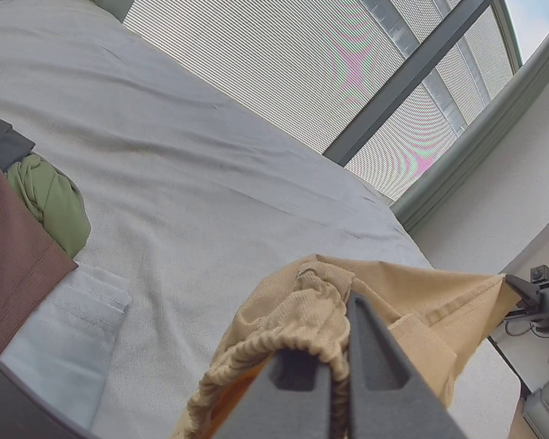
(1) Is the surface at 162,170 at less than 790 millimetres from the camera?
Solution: Yes
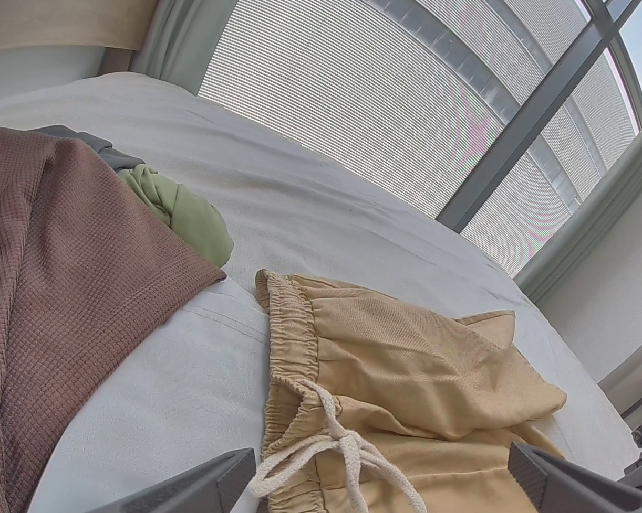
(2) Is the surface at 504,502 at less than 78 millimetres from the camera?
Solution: No
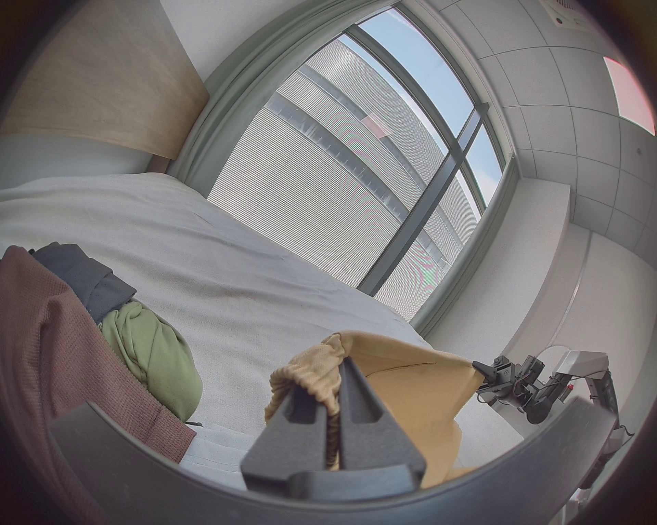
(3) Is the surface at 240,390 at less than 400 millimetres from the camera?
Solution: Yes
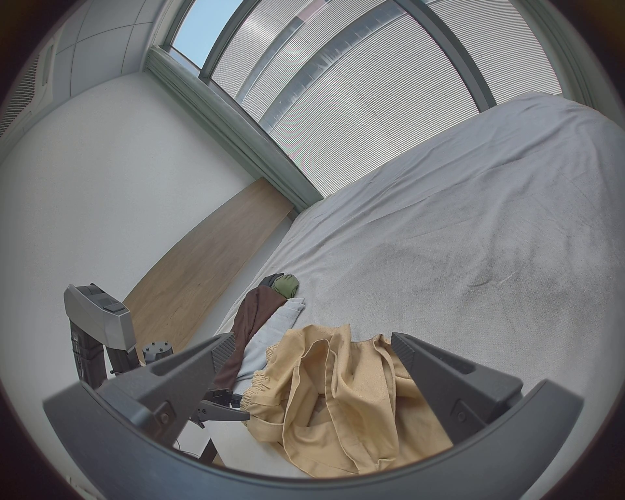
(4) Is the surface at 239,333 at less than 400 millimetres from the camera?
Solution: No
